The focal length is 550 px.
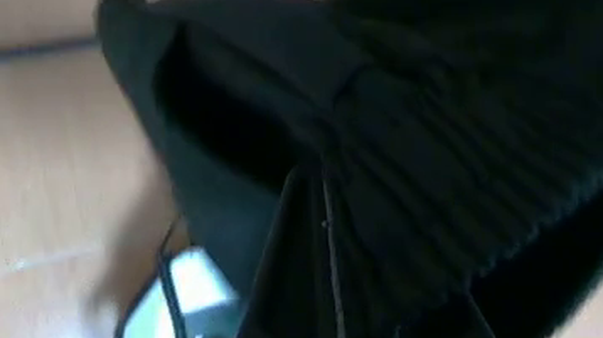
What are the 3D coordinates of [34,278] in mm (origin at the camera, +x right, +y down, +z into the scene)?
(-527, 216, 1079)

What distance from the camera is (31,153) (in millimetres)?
1088

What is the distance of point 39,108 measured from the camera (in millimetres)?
1096

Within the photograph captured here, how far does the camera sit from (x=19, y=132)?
3.553ft

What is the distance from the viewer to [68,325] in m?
1.092

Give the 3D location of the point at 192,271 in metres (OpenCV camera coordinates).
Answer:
(-0.181, 0.172, 0.920)

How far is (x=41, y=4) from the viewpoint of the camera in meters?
1.105

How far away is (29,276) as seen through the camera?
42.38 inches

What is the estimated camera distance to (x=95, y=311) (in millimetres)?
1108

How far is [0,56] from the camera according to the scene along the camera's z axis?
1.079 meters

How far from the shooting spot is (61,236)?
3.598 feet

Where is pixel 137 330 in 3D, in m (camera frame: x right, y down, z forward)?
(-0.274, 0.270, 0.911)
